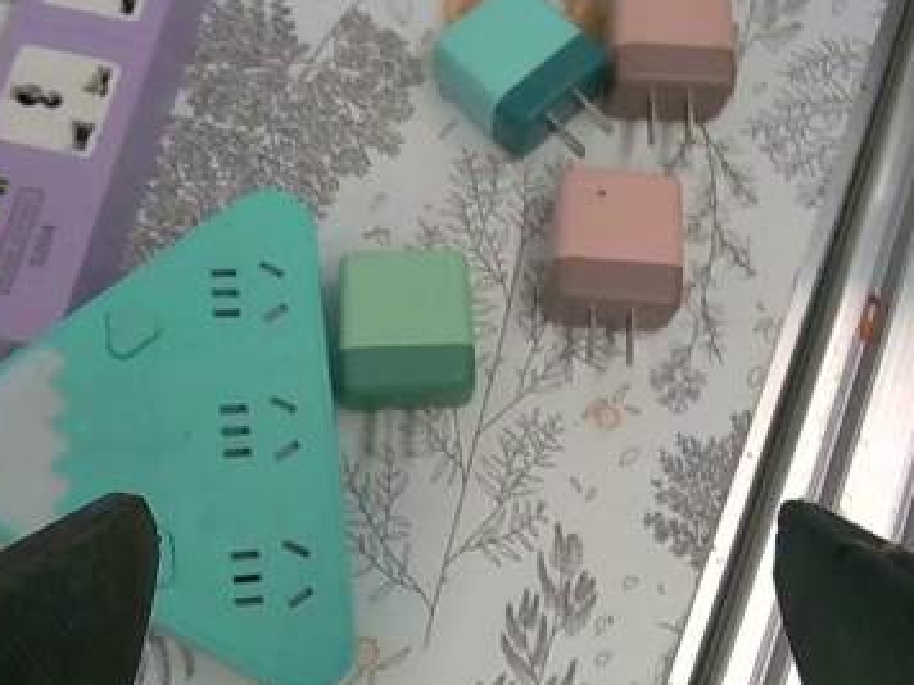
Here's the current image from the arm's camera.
### Cropping away the half of the image without the teal triangular socket, which half would be kept, right or left?
Left.

### From the camera's view, which way should the gripper move to get away from the teal triangular socket: left or right?
Right.

### If a scanner read this picture from top to bottom, which of the teal triangular socket or the green plug would get scanned first?
The green plug.

